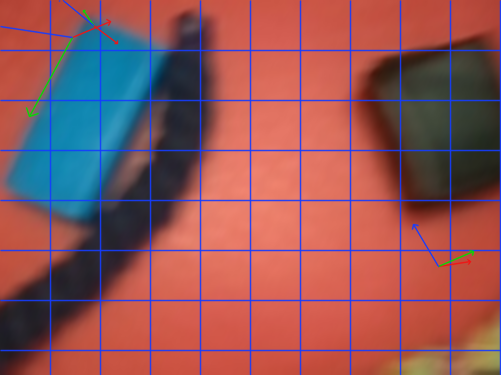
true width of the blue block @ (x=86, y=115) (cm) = 3.3
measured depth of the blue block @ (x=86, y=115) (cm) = 21.6
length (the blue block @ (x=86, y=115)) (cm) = 6.8
